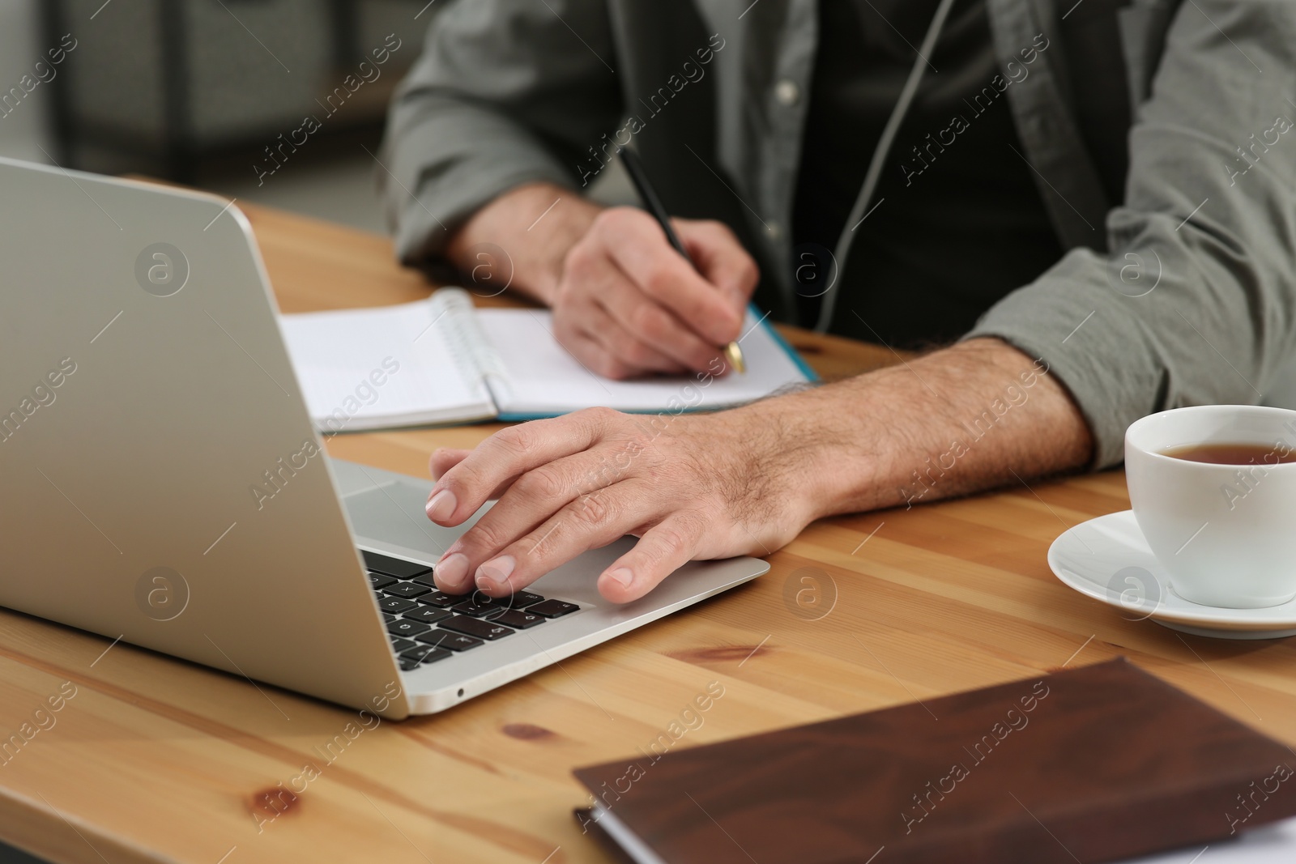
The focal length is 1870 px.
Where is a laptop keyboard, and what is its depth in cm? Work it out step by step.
Pixel: (446, 615)
Opposite edges: (379, 604), (578, 609)
Size in pixels = √((578 − 379)² + (609 − 604)²) = 199 px
Real size ≈ 8.4 cm
Depth = focal length × real size ÷ size in pixels = 1870 × 8.4 ÷ 199 = 78.9 cm
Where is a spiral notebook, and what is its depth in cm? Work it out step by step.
Pixel: (490, 369)
Opposite edges: (292, 358), (813, 377)
Size in pixels = √((813 − 292)² + (377 − 358)²) = 521 px
Real size ≈ 30.1 cm
Depth = focal length × real size ÷ size in pixels = 1870 × 30.1 ÷ 521 = 108.0 cm
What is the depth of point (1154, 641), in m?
0.797
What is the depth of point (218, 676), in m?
0.758
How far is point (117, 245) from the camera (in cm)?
67.3
